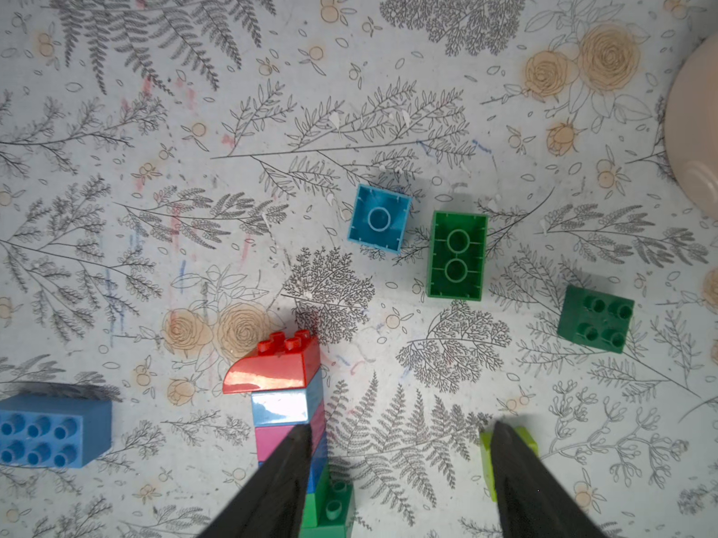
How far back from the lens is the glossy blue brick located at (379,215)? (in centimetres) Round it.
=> 18 cm
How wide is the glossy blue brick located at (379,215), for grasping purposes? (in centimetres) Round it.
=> 3 cm
